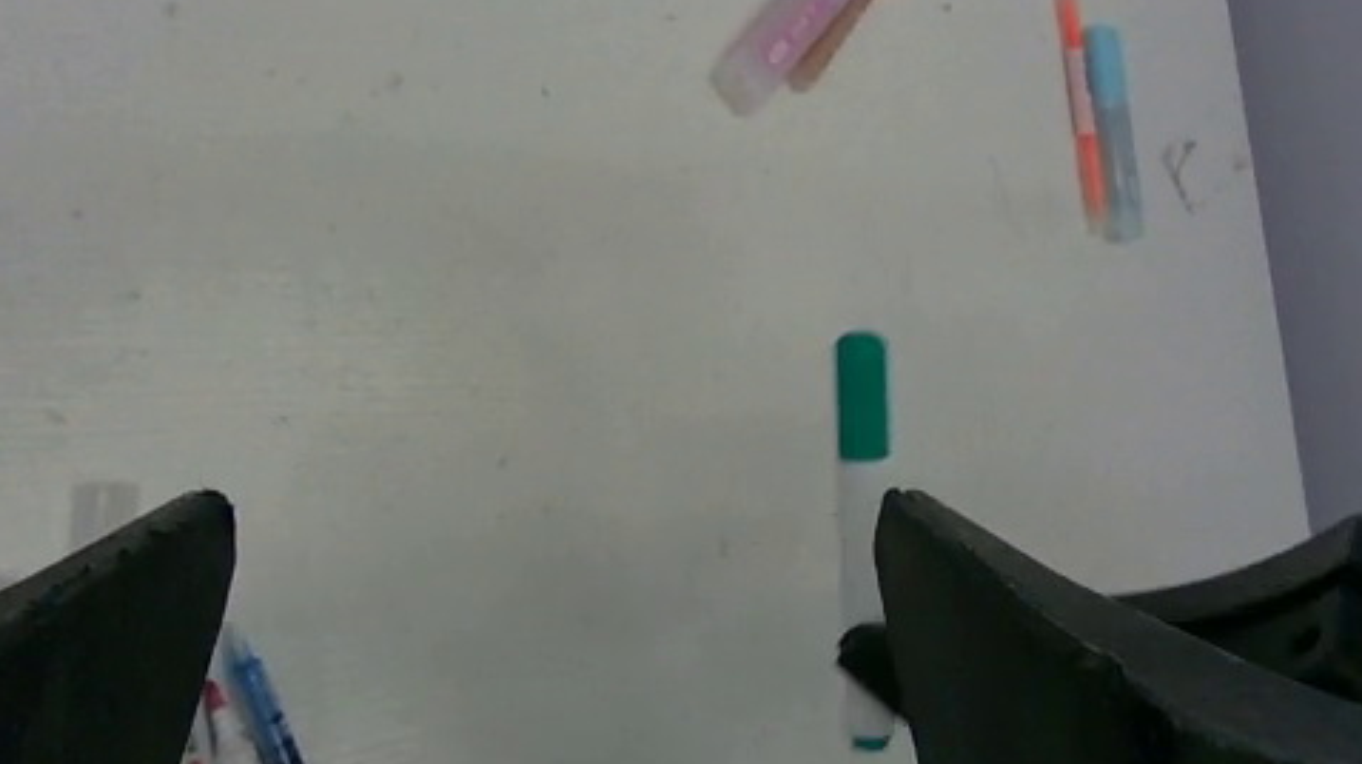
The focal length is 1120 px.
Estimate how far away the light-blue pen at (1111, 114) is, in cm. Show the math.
Actual size ≈ 12.0 cm
Edges: (1101, 25), (1127, 240)
Size in the image = √((1127 − 1101)² + (240 − 25)²) = 217 px
Depth = focal length × actual size / size in the image = 1120 × 12.0 / 217 = 61.9 cm
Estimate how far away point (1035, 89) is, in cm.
58.4
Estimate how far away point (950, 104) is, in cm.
54.3
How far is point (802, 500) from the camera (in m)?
0.46
